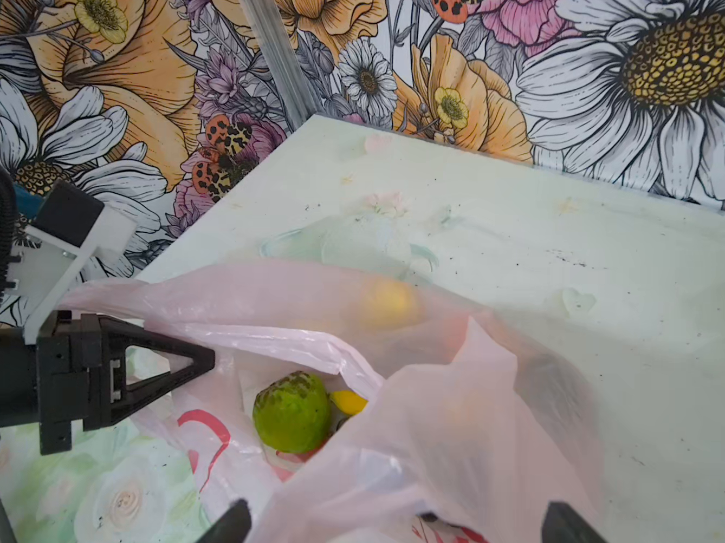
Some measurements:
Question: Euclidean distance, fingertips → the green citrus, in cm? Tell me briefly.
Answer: 22.0 cm, roughly.

